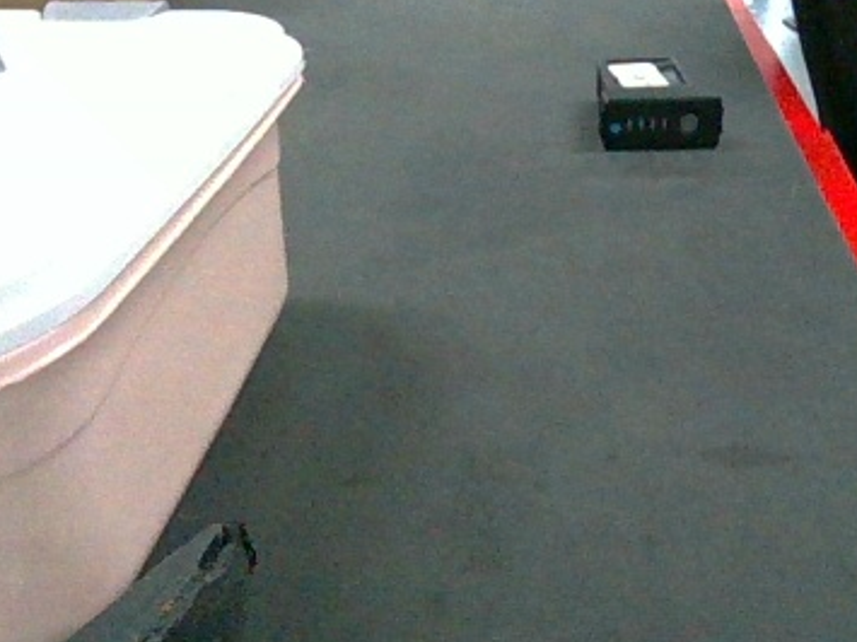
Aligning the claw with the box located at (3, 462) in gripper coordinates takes 17.2 cm to the left and 10.5 cm down.
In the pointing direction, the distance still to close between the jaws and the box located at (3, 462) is 14.9 cm.
